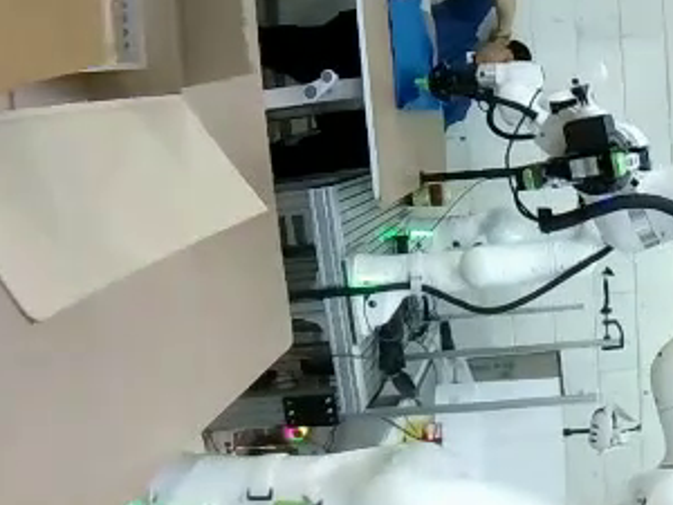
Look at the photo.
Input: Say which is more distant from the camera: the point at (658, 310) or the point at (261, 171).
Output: point at (658, 310)
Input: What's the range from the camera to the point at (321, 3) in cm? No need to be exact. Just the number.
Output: 337
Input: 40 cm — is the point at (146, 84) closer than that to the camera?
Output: No
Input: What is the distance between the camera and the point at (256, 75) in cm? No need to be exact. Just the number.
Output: 115
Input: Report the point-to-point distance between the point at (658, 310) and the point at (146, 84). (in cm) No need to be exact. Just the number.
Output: 309
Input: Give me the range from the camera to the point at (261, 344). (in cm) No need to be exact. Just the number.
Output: 110
